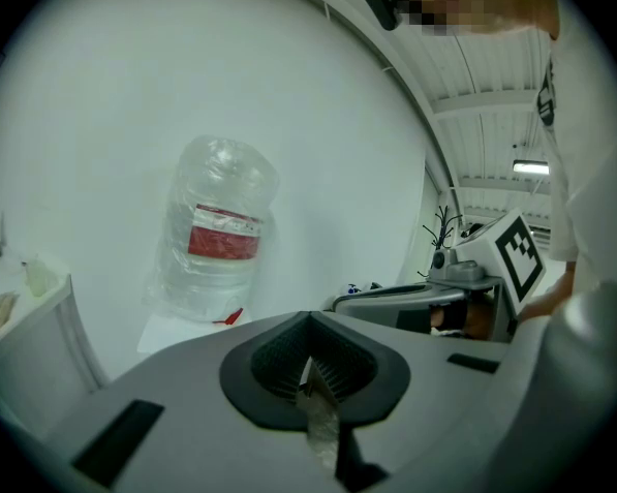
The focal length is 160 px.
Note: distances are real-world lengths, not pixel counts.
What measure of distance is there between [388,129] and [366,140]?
0.34m

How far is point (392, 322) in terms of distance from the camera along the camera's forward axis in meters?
0.10

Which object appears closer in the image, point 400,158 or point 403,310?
point 403,310

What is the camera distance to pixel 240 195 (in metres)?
0.30

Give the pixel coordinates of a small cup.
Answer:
(39,276)

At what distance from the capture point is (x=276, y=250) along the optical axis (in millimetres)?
628

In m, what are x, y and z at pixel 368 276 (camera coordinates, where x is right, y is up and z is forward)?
(0.413, -0.209, 1.029)

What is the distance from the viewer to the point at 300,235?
2.217 feet

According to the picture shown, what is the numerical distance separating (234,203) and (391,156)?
3.844ft

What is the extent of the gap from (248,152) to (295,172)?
1.111 ft

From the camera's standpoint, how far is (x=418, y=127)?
3.923 ft

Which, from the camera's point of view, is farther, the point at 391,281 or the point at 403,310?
the point at 391,281

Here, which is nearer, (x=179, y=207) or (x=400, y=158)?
(x=179, y=207)

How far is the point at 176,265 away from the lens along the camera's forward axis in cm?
25.2

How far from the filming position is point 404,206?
117.4 cm

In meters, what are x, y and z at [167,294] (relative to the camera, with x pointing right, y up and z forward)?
(-0.293, -0.102, 0.255)

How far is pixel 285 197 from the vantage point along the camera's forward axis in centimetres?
60.7

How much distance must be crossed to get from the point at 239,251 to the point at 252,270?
0.313ft
